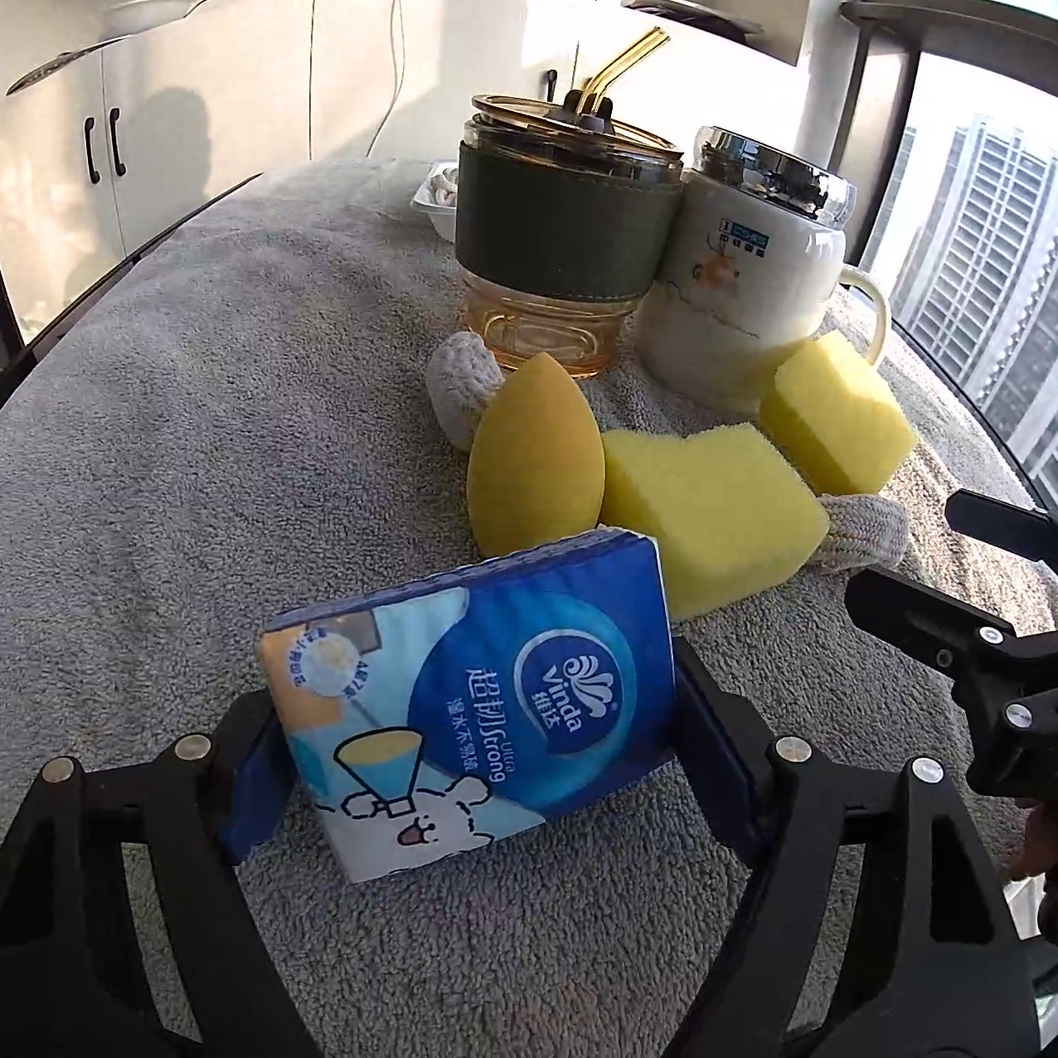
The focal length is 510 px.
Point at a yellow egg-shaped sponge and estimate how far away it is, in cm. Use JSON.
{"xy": [532, 470], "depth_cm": 13.1}
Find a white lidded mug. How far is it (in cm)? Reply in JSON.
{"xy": [752, 263], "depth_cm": 16.4}
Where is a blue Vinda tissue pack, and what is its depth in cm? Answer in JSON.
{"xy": [474, 710], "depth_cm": 7.9}
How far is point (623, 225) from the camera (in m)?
0.157
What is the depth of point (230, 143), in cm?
56.9
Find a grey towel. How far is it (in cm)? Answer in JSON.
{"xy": [163, 445], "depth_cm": 16.5}
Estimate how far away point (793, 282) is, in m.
0.164
